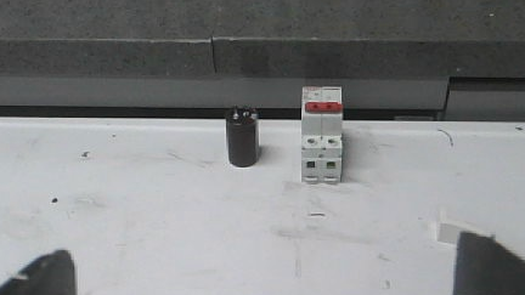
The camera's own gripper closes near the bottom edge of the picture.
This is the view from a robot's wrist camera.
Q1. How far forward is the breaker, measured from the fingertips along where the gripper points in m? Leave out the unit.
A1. 0.393

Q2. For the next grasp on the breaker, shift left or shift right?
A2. right

